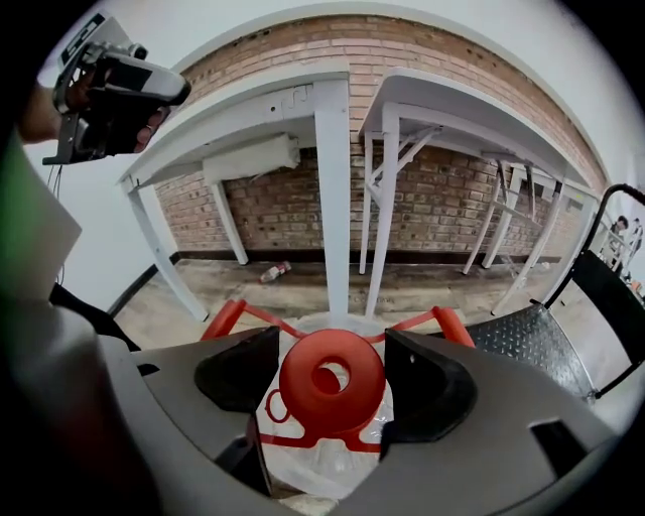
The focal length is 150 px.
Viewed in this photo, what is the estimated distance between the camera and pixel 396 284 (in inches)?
32.20

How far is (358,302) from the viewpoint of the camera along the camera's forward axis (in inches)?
28.91

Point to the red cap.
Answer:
(332, 379)

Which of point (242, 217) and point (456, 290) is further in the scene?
point (242, 217)

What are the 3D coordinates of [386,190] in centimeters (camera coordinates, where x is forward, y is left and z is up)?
(31.4, -12.6, 14.8)

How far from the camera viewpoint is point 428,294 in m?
0.737

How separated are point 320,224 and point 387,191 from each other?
0.598m

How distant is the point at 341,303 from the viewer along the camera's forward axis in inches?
15.23

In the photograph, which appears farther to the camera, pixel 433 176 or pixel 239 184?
pixel 239 184

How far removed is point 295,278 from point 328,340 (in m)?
0.851

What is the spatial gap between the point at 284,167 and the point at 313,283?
25.86 inches

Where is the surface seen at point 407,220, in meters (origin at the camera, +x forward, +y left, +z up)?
(0.816, -0.448, 0.212)

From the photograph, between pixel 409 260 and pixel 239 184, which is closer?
pixel 239 184

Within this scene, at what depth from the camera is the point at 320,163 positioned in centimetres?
21.3

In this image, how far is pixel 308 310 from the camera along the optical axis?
0.712 metres

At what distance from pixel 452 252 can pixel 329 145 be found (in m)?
1.093

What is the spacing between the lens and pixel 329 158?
0.208 metres

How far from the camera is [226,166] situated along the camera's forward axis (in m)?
0.340
